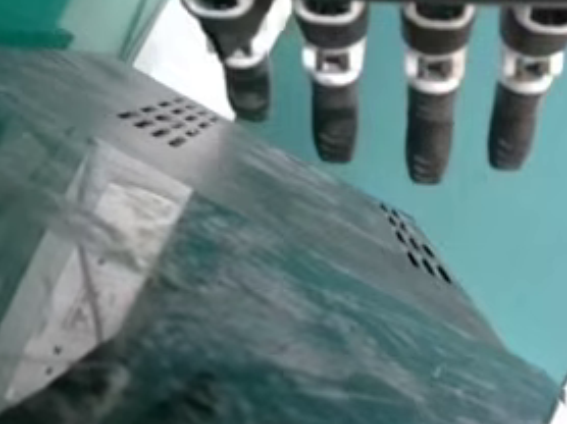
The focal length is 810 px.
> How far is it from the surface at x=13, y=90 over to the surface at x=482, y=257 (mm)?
Around 512 mm.
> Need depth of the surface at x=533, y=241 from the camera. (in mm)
Around 688 mm.
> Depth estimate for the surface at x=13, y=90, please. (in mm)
Around 255 mm.
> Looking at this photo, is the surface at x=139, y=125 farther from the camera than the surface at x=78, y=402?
Yes.
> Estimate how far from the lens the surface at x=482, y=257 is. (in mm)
Around 688 mm.
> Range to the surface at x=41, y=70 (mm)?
Around 317 mm.
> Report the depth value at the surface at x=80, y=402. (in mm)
Around 103 mm.
